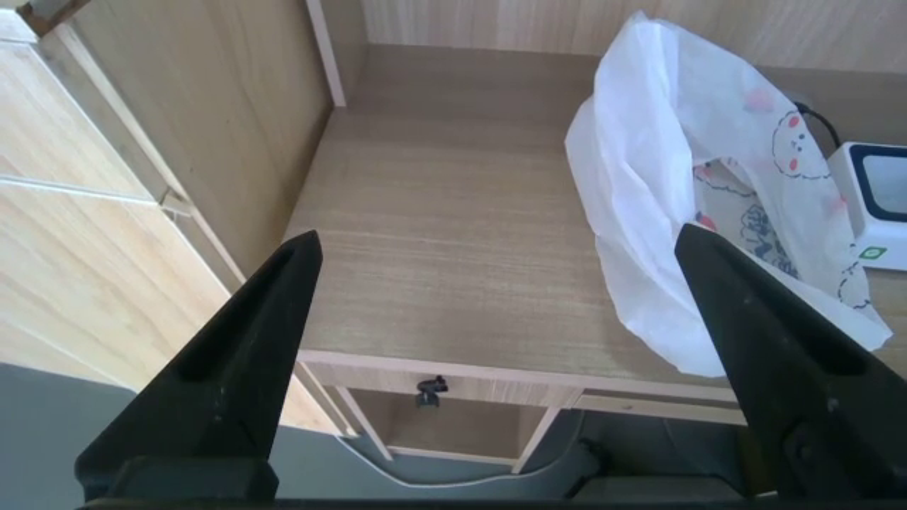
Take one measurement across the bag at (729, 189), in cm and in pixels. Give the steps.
Physical span ≈ 22.5 cm
Opposite edges: (595, 238), (822, 157)
Span in pixels = √((822 − 595)² + (238 − 157)²) = 241 px
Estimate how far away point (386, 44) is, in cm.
66.8
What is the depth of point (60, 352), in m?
0.846
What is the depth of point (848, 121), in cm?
58.2
